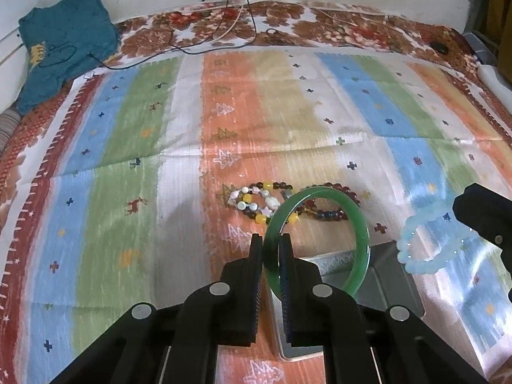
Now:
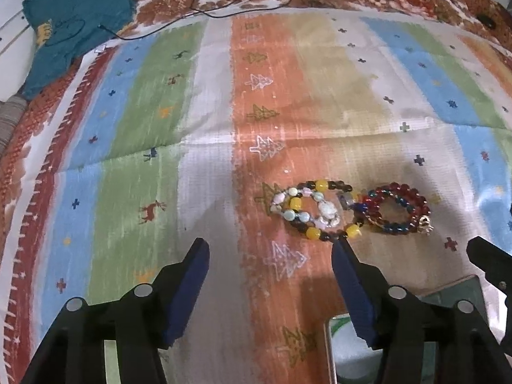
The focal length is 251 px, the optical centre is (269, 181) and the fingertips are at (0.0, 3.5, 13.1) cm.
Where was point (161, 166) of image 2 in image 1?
[144, 172]
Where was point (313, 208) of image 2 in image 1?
[260, 201]
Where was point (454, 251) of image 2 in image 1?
[384, 233]
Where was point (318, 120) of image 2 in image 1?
[269, 138]
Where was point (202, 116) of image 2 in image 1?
[176, 136]
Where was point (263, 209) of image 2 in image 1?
[222, 203]
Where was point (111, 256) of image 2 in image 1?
[100, 242]
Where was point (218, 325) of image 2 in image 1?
[186, 287]
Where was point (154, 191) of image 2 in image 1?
[138, 190]
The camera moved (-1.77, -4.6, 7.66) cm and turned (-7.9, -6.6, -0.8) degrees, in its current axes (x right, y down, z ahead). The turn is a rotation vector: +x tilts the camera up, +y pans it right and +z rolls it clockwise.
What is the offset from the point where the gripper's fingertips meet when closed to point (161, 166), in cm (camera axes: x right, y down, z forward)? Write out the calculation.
Match in image 1: (144, 172)
Lens distortion: significant, but it mostly cancels in the depth
Without the rotation = (144, 172) rotated by (7.9, 6.6, 0.8) degrees = (177, 137)
Disparity in y = 137 - 166 = -29 px
Pixels from centre = 137 - 181 = -44 px
Depth = (focal length * move down - pixels from centre * move ahead) / disparity = (251 * (-4.6) - (-44) * 7.66) / (-29) = (-1154.6 - (-337.04)) / (-29) = -817.56 / (-29) = 28.2 cm
Right of the camera ~ -13.0 cm
Down from the camera ~ -1.9 cm
Offset = (right, down, depth) - fingertips = (-13.0, -1.9, 28.2) - (0.0, 3.5, 13.1) = (-13.0, -5.4, 15.1) cm
Between the fingers? no
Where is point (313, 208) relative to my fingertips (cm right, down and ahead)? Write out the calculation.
Match in image 1: (260, 201)
Lens distortion: small
Without the rotation = (260, 201) rotated by (7.9, 6.6, 0.8) degrees = (289, 166)
Disparity in y = 166 - 208 = -42 px
Pixels from centre = 166 - 181 = -15 px
Depth = (focal length * move down - pixels from centre * move ahead) / disparity = (251 * (-4.6) - (-15) * 7.66) / (-42) = (-1154.6 - (-114.9)) / (-42) = -1039.7 / (-42) = 24.8 cm
Right of the camera = (x - centre x) * depth / focal length = (313 - 269) * 24.8 / 251 = 4.3 cm
Down from the camera = (y - centre y) * depth / focal length = (208 - 181) * 24.8 / 251 = 2.7 cm
Offset = (right, down, depth) - fingertips = (4.3, 2.7, 24.8) - (0.0, 3.5, 13.1) = (4.3, -0.8, 11.7) cm
Between the fingers? no
